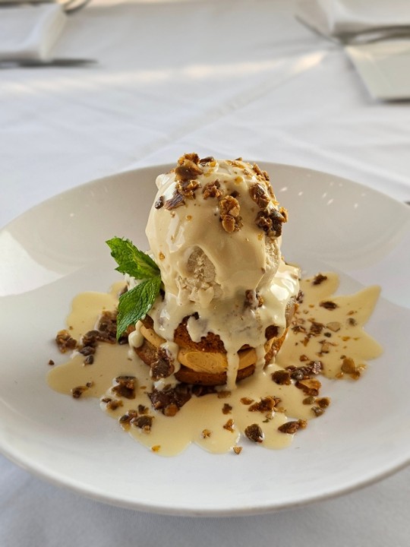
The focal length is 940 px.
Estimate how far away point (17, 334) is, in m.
0.439
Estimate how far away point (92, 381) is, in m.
0.424
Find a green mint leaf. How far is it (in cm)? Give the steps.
Pixel: (137, 303)
Edges: (117, 339), (159, 276)
Apparent size = sqrt((159 - 117)^2 + (339 - 276)^2) = 76 px
Real size: about 3.4 cm
Distance from the camera = focal length * real size / apparent size = 940 * 3.4 / 76 = 42.1 cm
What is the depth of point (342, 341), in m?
0.445
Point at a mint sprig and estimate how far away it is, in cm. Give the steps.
Pixel: (140, 292)
Edges: (128, 239), (136, 322)
Apparent size = sqrt((136 - 128)^2 + (322 - 239)^2) = 83 px
Real size: about 3.8 cm
Distance from the camera = focal length * real size / apparent size = 940 * 3.8 / 83 = 43.0 cm
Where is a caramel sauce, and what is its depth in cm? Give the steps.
Pixel: (232, 406)
Edges: (52, 387), (380, 349)
Apparent size = sqrt((380 - 52)^2 + (387 - 349)^2) = 330 px
Real size: about 15.1 cm
Distance from the camera = focal length * real size / apparent size = 940 * 15.1 / 330 = 43.0 cm
